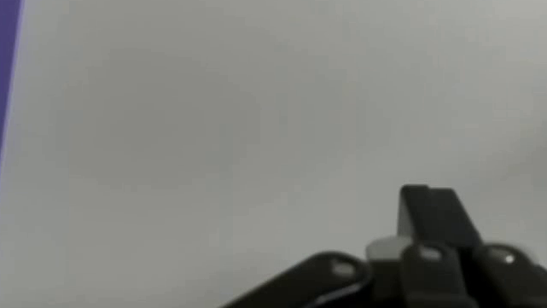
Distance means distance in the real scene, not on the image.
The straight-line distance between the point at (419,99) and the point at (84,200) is 7 in.
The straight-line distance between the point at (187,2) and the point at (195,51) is 1 in.
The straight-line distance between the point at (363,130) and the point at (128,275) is 6 in.
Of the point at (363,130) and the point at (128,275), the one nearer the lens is the point at (363,130).
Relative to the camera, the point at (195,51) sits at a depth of 12 in.
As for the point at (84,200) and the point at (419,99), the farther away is the point at (84,200).
